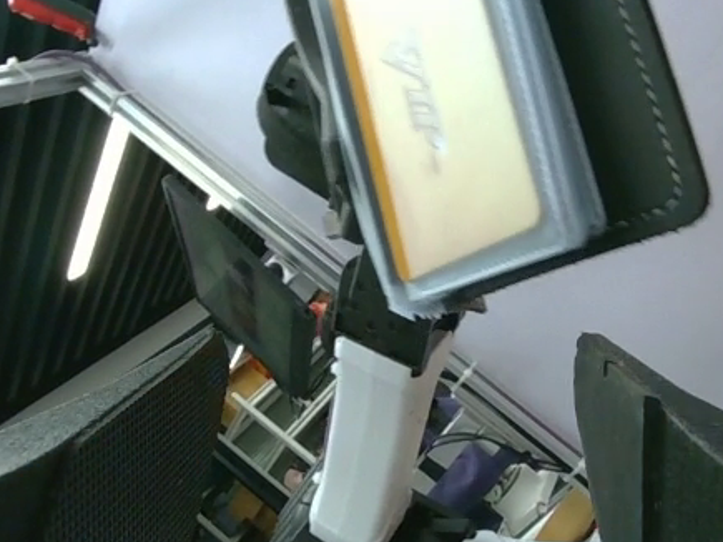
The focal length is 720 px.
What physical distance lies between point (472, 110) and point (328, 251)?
2.290 ft

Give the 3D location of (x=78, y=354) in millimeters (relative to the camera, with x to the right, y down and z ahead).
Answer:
(-1676, 501, 4451)

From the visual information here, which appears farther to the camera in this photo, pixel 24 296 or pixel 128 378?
pixel 24 296

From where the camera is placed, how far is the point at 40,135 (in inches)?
118.31

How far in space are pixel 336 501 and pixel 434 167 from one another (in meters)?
0.370

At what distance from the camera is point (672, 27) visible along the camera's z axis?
0.563 metres

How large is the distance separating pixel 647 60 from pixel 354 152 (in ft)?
0.264

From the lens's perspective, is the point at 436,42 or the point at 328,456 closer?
the point at 436,42

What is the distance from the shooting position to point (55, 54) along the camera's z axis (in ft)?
2.819

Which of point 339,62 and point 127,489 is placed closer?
point 127,489

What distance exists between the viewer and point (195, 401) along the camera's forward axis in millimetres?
132

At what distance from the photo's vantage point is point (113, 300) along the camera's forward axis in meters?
4.365

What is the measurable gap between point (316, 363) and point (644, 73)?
72.2 centimetres

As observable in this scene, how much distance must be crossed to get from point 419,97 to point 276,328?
2.123 ft

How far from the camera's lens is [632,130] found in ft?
0.366

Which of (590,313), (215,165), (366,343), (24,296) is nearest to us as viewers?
(366,343)

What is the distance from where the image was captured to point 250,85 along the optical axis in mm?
791

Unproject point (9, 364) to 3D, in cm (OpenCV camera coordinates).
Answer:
(-183.2, 49.0, 392.1)

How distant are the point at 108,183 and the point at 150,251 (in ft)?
2.959

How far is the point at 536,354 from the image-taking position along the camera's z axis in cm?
75.9

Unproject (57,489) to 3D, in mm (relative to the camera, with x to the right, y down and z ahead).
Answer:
(-34, 25, 85)

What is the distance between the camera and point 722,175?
590 millimetres

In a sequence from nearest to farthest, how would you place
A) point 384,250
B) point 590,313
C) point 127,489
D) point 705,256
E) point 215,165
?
point 127,489 < point 384,250 < point 705,256 < point 590,313 < point 215,165
